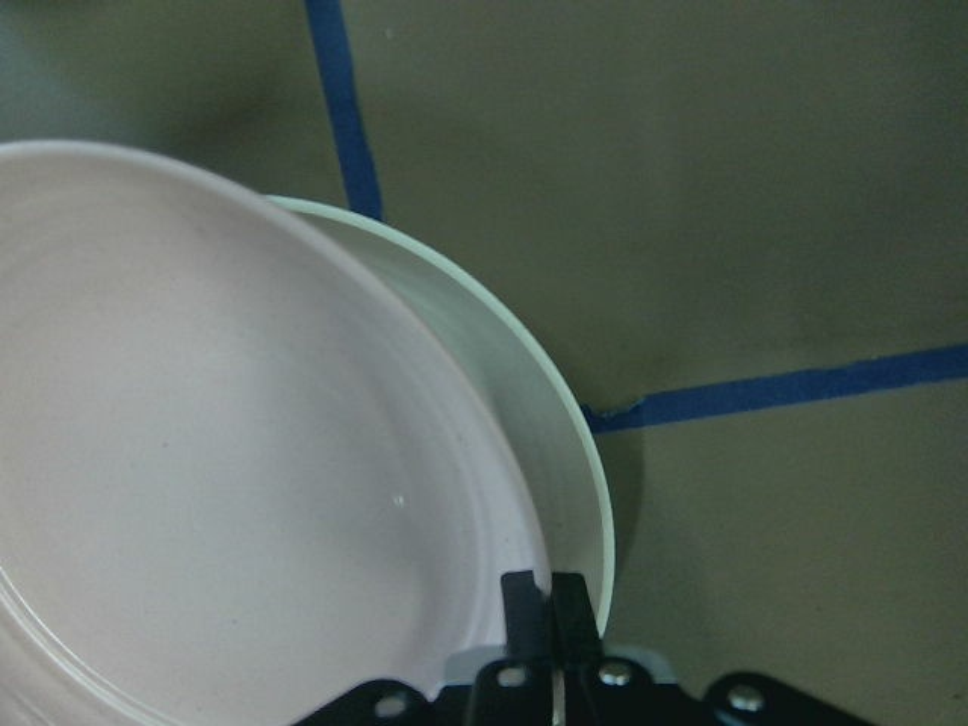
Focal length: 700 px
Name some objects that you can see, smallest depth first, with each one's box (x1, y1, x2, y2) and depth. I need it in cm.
1. blue tape: [582, 345, 968, 434]; 20.0 cm
2. blue tape: [306, 0, 383, 221]; 20.5 cm

